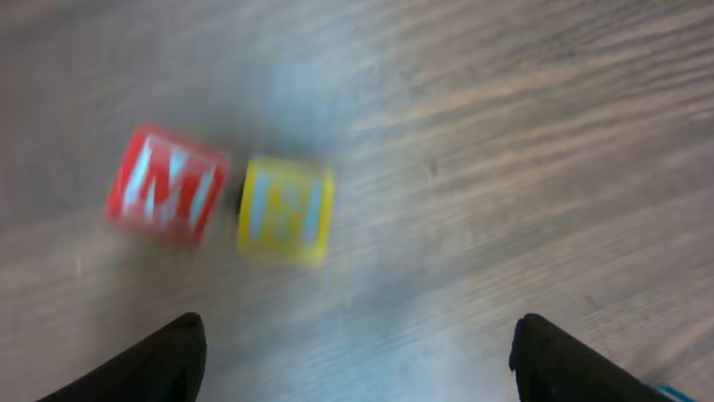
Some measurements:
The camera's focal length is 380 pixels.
Question: Distance of the yellow block at (286, 209) from the lens?
Answer: 12.7 cm

Question: Compare pixel (267, 308) with pixel (676, 226): which one is closer to the camera?
Answer: pixel (267, 308)

Question: Range to pixel (17, 258)?
Answer: 13.8 cm

Question: what is distance of pixel (100, 360) to the camera
Answer: 14.7 cm

Question: What depth would a depth sensor at the camera report for pixel (412, 56)?
Answer: 16.3 cm

Question: distance from pixel (267, 308) to the yellow block at (286, 209)?
Answer: 5.6 cm

Question: Checking: how far is pixel (596, 103) from my camera right now?
Answer: 18.5 cm

